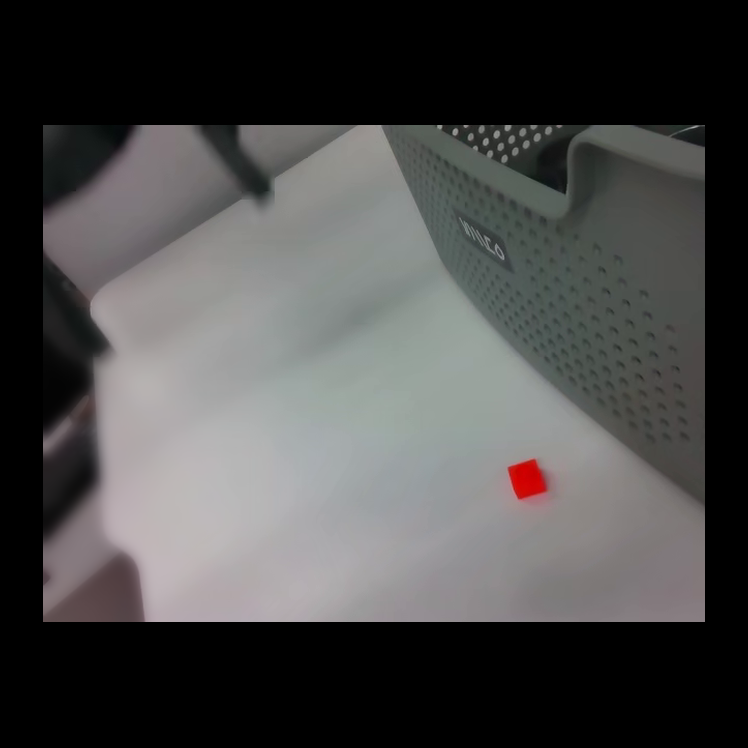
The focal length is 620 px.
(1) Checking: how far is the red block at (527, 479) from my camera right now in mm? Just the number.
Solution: 325
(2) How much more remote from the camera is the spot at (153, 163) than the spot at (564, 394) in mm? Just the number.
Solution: 362
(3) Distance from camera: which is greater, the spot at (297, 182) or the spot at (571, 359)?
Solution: spot at (297, 182)
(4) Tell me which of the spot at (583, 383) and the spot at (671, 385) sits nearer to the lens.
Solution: spot at (671, 385)
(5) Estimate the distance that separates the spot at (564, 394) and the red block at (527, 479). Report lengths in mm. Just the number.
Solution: 53
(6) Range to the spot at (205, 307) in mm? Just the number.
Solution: 594
